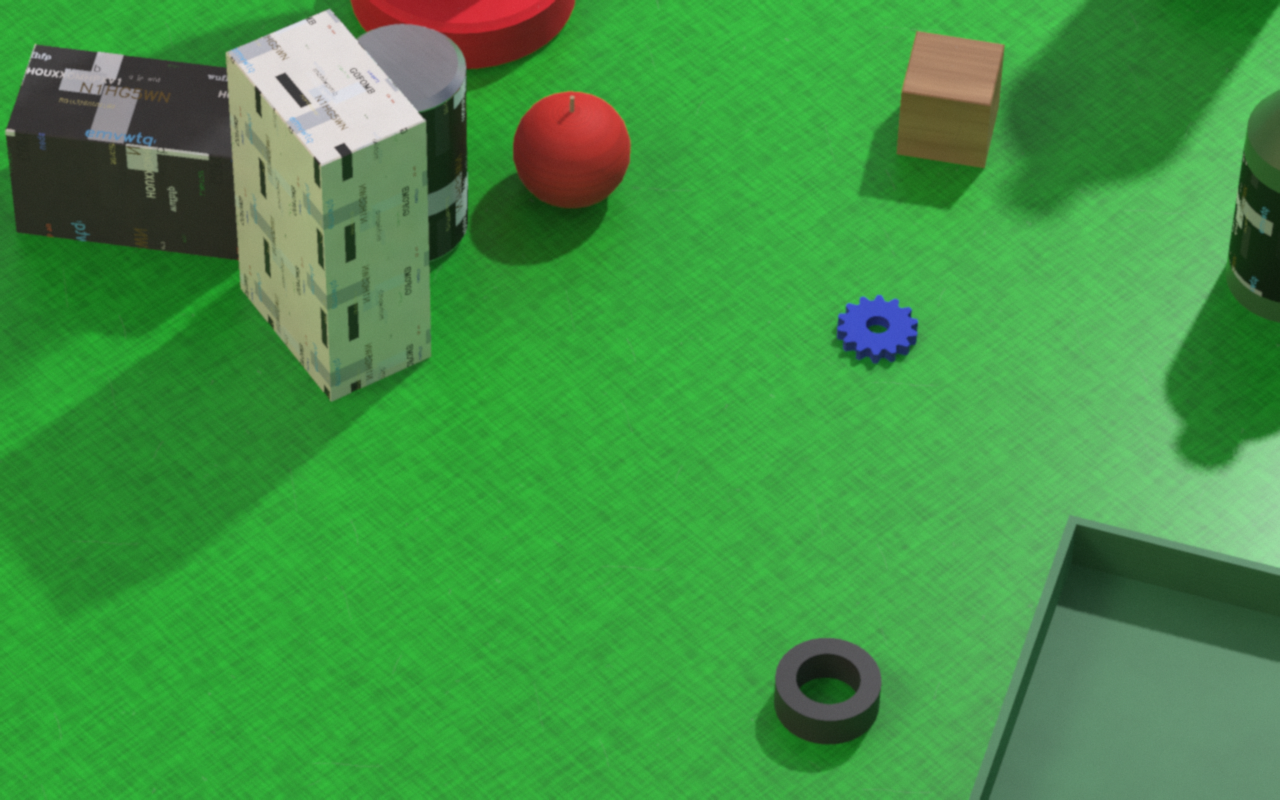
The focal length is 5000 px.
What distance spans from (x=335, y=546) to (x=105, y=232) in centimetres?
24.7

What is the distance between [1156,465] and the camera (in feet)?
8.45

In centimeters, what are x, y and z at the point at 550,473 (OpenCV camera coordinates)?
(-4.6, 3.8, 256.6)

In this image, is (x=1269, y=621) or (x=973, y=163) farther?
(x=973, y=163)

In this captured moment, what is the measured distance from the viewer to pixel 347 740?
244.8 centimetres

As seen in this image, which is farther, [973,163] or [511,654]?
[973,163]

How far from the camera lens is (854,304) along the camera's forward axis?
2639mm

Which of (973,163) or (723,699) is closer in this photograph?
(723,699)

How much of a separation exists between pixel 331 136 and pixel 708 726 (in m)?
0.35

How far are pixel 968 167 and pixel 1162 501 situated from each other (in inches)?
10.04

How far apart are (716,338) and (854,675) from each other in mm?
245

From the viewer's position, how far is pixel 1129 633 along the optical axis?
8.192ft

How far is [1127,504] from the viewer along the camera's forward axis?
2558mm

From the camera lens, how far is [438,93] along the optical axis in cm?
257.7

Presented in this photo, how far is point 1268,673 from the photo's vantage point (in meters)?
2.48

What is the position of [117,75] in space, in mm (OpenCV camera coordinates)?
(-277, -172, 2645)

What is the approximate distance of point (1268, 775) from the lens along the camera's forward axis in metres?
2.44
